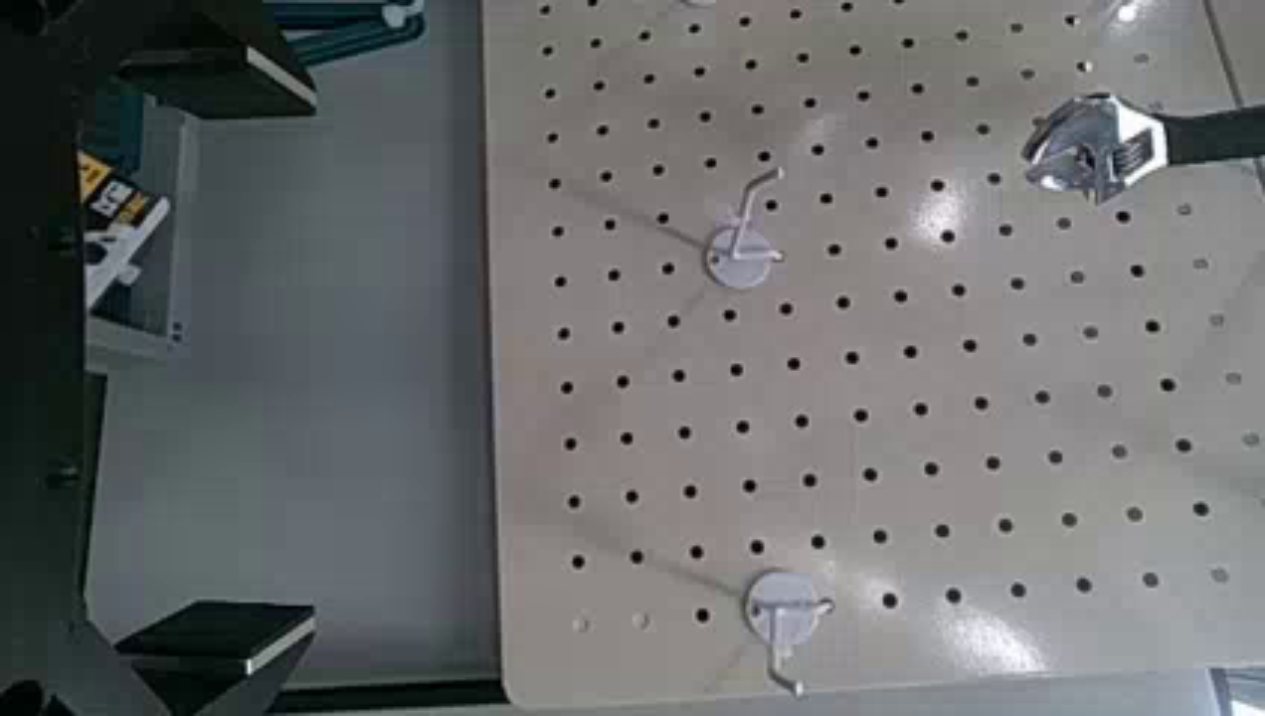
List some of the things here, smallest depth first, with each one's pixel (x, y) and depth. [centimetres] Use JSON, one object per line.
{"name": "yellow and black package", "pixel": [120, 216], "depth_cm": 25.6}
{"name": "white hook", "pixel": [783, 610], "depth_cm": 29.7}
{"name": "white hook", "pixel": [738, 258], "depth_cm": 33.2}
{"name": "white pegboard", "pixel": [777, 284], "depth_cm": 33.3}

